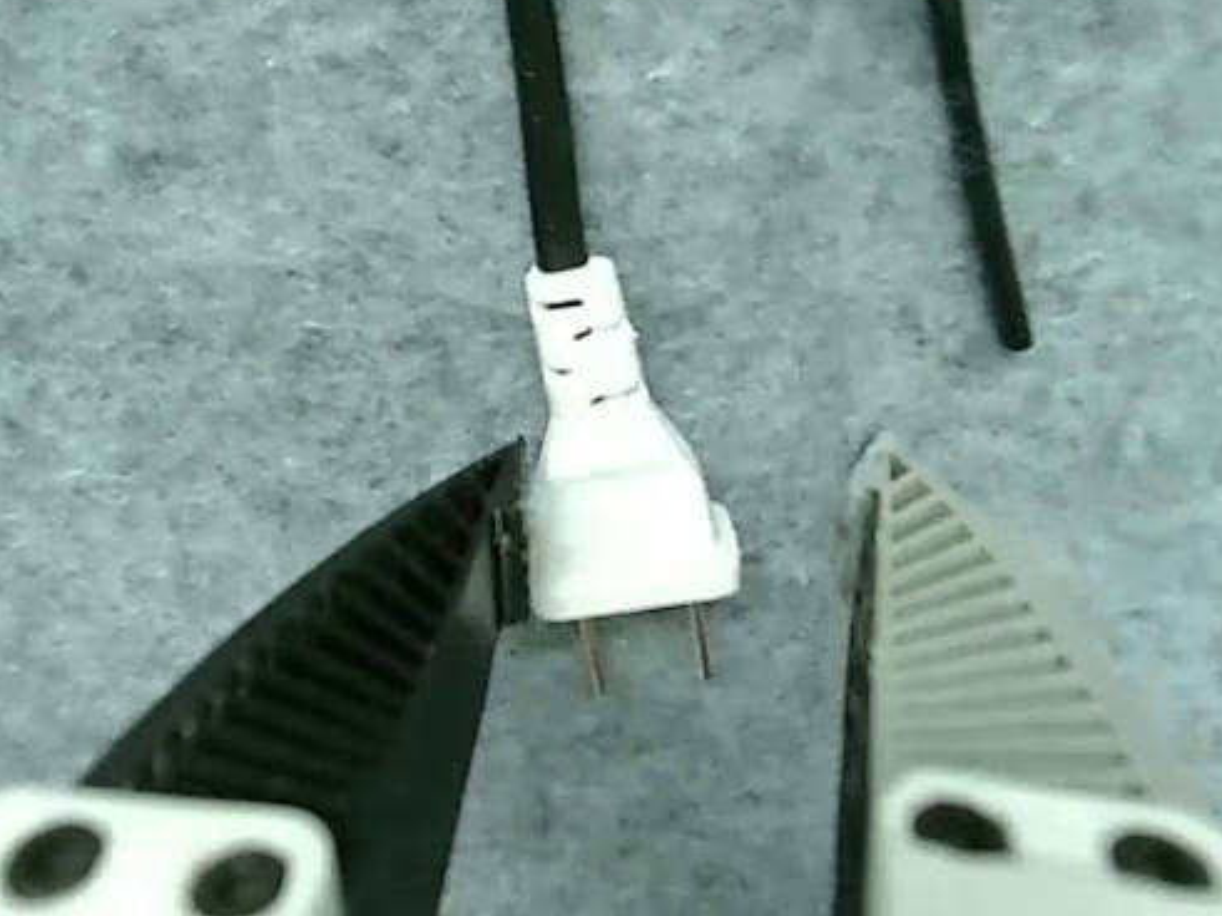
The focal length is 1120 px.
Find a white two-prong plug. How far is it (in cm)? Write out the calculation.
Position in the image: (625, 526)
Endpoints: (612, 266), (637, 611)
Apparent size = √((637 - 612)² + (611 - 266)²) = 346 px
Real size ≈ 3.9 cm
Distance from the camera = focal length · real size / apparent size = 1120 · 3.9 / 346 = 12.6 cm
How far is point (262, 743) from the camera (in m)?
0.086
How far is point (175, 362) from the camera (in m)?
0.127
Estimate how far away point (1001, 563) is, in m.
0.103
